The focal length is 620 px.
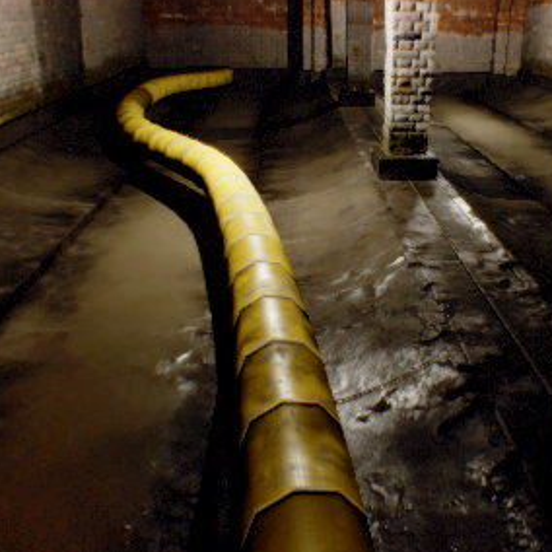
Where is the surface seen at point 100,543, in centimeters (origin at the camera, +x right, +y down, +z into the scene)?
(-74, 114, 297)

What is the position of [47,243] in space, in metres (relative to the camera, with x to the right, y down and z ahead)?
(-2.01, -0.32, 5.90)

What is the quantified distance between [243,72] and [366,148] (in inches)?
363

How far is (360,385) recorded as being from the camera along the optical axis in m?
3.50

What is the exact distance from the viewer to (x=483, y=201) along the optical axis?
644cm

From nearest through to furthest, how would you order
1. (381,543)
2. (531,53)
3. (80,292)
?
(381,543) → (80,292) → (531,53)

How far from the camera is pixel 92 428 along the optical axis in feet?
12.1

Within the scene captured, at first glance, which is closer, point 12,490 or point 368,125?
point 12,490

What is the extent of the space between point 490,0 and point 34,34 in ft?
37.1

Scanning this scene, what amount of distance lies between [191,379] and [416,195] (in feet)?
9.89

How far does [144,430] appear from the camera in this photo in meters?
3.65

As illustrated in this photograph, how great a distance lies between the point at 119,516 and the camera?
3100mm

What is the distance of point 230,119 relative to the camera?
1230cm

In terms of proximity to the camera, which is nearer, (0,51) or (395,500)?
(395,500)

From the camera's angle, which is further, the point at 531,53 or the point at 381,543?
the point at 531,53

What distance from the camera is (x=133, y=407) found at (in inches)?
151

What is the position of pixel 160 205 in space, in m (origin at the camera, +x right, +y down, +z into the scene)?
(-1.29, -0.84, 7.31)

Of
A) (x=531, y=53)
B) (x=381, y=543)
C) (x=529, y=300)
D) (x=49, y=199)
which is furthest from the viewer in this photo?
(x=531, y=53)

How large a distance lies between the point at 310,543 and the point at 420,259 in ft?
9.40

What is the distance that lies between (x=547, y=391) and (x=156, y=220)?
4782mm

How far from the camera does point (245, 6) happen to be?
50.6 ft

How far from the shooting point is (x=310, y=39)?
15.2 m

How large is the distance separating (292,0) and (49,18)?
25.3ft
